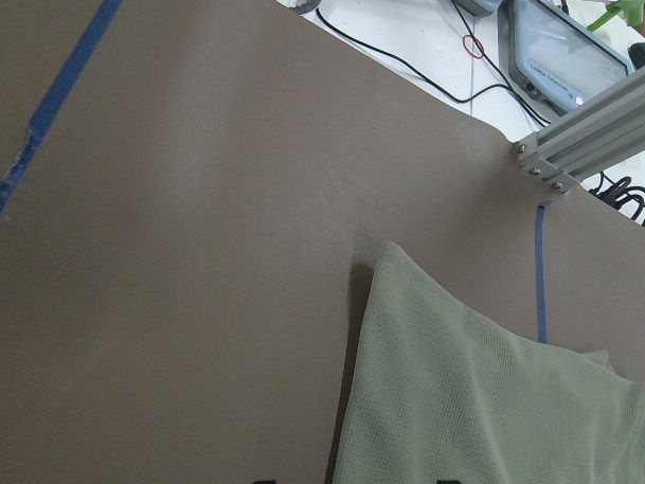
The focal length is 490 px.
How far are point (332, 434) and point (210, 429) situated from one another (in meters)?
0.074

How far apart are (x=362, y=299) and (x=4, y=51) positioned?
259 millimetres

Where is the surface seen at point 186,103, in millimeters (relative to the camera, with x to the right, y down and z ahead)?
(-88, -90, 320)

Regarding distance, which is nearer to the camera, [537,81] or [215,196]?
[215,196]

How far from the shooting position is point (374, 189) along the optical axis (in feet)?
1.235

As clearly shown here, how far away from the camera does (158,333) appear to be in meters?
0.262

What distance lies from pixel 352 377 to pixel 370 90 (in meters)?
0.238

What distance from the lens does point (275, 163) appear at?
0.339 m

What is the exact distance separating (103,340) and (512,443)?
0.940ft

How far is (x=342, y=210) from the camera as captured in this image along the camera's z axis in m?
0.354

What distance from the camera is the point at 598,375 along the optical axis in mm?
430

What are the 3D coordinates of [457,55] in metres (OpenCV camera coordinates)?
(0.188, -0.261, 0.689)

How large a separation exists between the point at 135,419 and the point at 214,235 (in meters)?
0.110

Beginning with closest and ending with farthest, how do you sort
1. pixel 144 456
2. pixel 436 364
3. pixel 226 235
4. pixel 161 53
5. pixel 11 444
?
pixel 11 444, pixel 144 456, pixel 226 235, pixel 161 53, pixel 436 364

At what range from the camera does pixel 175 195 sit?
11.56 inches

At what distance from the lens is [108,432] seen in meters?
0.234

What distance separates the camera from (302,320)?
1.006 ft

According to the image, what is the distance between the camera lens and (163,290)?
0.271 m

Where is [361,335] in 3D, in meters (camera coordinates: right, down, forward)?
(0.026, 0.061, 0.324)

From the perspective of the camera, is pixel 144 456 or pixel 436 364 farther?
pixel 436 364

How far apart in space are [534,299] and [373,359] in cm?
18.4

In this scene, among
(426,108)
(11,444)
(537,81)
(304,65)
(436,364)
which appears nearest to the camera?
(11,444)

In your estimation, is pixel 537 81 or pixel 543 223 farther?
pixel 537 81
